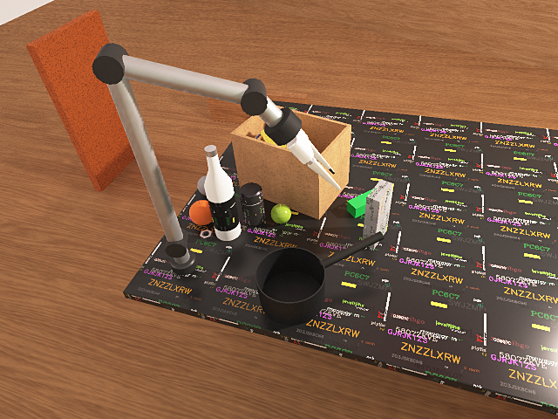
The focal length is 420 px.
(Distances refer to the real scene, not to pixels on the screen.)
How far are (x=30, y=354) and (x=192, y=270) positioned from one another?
1.063 meters

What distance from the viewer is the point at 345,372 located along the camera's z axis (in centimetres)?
157.0

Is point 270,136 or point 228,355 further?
point 228,355

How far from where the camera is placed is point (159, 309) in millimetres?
1836

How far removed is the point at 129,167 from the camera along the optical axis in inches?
103.96

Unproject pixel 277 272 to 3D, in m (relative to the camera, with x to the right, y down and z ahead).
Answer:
(-0.003, 0.168, 1.113)

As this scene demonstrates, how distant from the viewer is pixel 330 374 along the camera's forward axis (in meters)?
1.569

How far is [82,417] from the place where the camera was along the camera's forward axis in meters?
1.515

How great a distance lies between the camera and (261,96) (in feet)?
2.714

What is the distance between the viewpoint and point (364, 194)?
1279 mm

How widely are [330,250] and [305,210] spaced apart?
16.2 centimetres

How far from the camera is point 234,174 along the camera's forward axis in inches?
57.52

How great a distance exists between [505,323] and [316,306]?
1.436ft

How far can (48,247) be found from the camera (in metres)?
2.166

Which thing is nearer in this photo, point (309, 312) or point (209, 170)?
point (309, 312)

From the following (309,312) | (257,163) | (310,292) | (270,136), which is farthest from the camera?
(257,163)

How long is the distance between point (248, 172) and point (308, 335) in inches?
21.79

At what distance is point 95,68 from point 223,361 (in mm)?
1233

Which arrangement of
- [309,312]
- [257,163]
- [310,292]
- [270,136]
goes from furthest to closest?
[257,163], [310,292], [309,312], [270,136]

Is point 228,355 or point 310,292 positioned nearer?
point 310,292

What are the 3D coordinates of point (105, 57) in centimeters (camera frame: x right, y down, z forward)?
(-30.4, -26.7, 73.3)

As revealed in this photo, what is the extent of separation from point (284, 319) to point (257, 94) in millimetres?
517

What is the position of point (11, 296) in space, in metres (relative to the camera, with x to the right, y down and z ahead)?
(-1.246, 0.404, 1.947)
